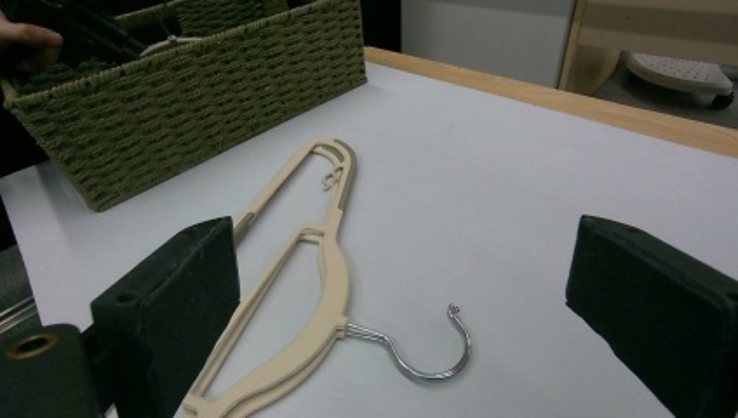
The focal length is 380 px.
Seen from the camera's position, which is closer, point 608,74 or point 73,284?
point 73,284

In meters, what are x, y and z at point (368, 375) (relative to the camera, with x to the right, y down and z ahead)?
(0.000, 0.098, 0.222)

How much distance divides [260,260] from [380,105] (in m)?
0.272

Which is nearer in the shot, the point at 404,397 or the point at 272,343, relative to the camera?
the point at 404,397

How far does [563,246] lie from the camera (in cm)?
27.8

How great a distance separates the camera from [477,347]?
0.746ft

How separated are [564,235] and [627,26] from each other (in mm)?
1290

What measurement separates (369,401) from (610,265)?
0.169m

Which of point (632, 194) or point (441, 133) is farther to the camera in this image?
point (441, 133)

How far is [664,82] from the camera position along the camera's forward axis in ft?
5.004

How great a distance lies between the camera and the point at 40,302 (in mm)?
294

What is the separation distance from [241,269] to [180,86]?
208mm

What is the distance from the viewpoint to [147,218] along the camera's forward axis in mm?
361

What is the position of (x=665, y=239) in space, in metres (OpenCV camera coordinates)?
(0.215, 0.022, 0.271)

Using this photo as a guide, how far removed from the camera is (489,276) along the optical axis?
0.871ft

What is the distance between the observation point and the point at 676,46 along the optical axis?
3.749ft

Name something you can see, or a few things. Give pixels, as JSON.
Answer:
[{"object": "tabletop hanger", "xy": [296, 295]}]

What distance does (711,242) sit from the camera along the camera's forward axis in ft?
0.866
